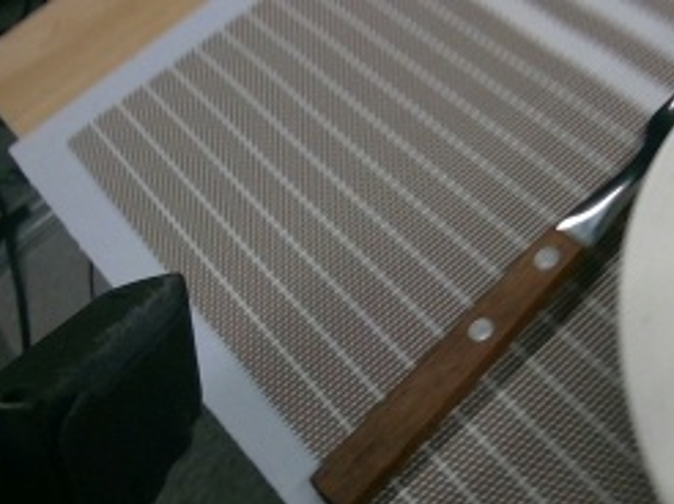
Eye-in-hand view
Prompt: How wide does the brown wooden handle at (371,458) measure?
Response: 1.5 cm or so.

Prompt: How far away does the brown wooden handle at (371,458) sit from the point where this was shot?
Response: Roughly 16.3 cm.

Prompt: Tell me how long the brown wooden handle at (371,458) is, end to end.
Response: Best guess, 10.7 cm.

